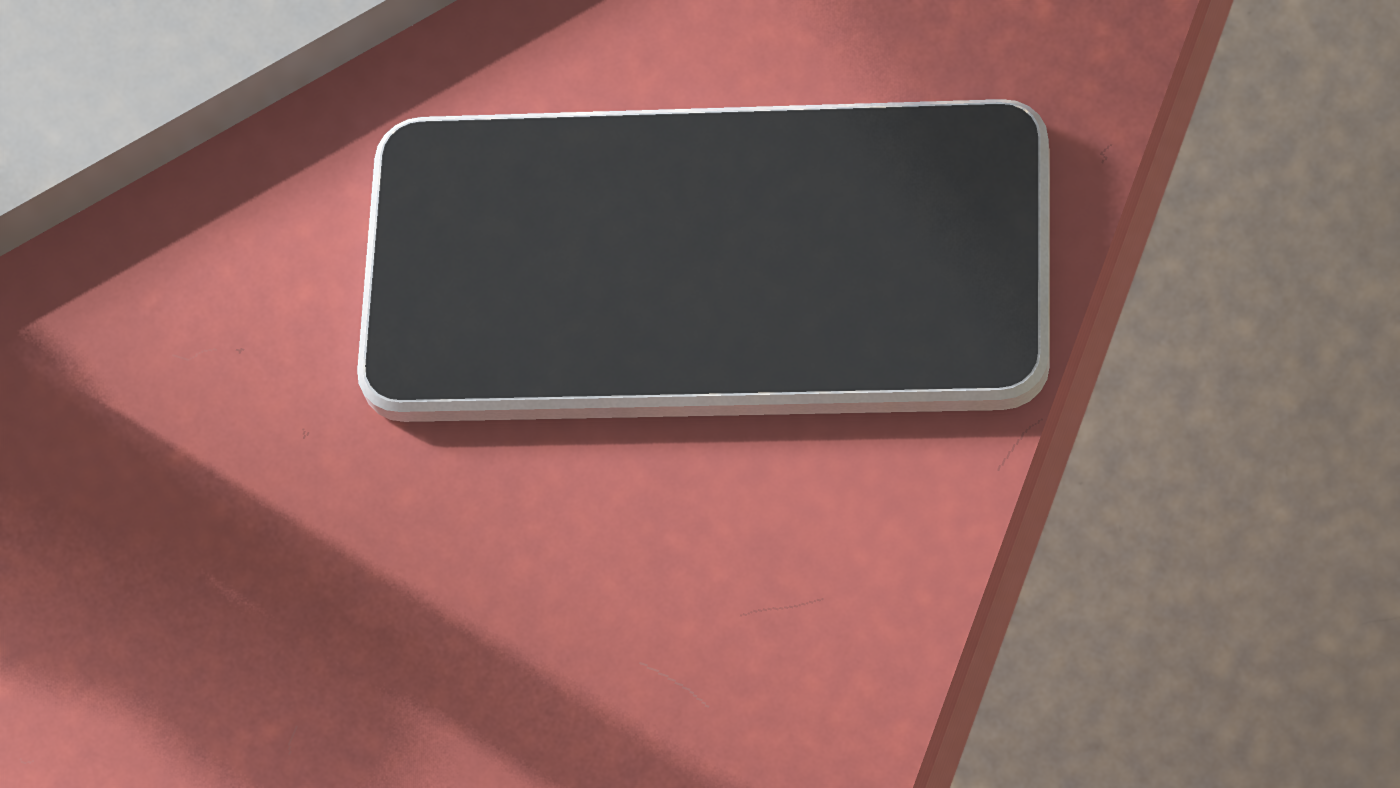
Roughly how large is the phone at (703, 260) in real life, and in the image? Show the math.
True size: about 14.2 cm
Endpoints: (366, 267), (1049, 253)
Size in the image = sqrt((1049 - 366)^2 + (267 - 253)^2) = 683 px
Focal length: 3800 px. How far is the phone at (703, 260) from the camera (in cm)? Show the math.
Distance from the camera = focal length * true size / size in the image = 3800 * 14.2 / 683 = 79.0 cm
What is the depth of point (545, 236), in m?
0.794
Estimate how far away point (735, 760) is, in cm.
74.9
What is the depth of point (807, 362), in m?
0.774
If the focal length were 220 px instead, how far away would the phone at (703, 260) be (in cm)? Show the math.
Distance from the camera = focal length * true size / size in the image = 220 * 14.2 / 683 = 4.6 cm
